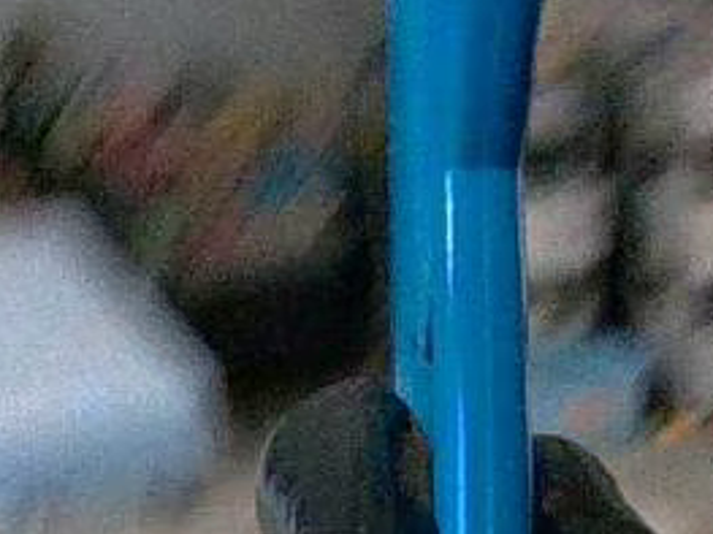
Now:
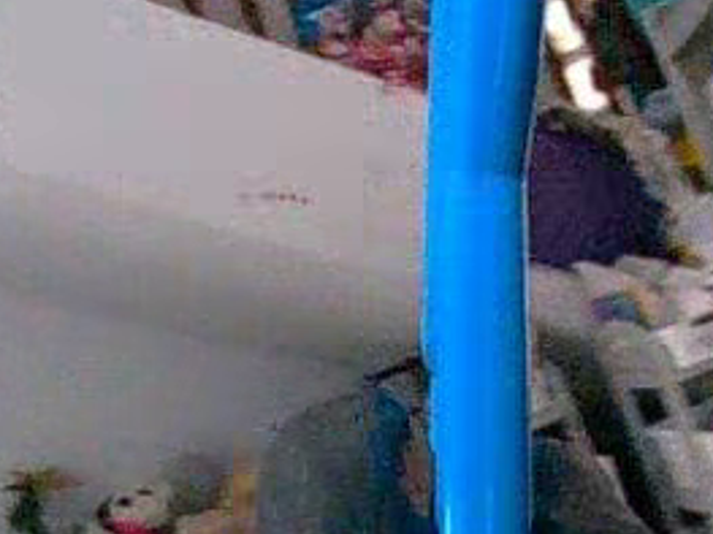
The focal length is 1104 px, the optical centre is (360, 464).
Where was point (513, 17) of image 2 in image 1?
moved
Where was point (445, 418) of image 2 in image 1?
moved
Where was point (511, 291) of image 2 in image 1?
on the gripper
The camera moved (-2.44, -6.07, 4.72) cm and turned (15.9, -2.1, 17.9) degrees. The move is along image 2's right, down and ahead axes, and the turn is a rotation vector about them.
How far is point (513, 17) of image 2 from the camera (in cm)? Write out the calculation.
In image 1: it moved, so can't triangulate
Depth by eye ≈ 7.2 cm
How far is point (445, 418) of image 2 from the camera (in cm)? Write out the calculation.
In image 1: it moved, so can't triangulate
Depth by eye ≈ 7.5 cm
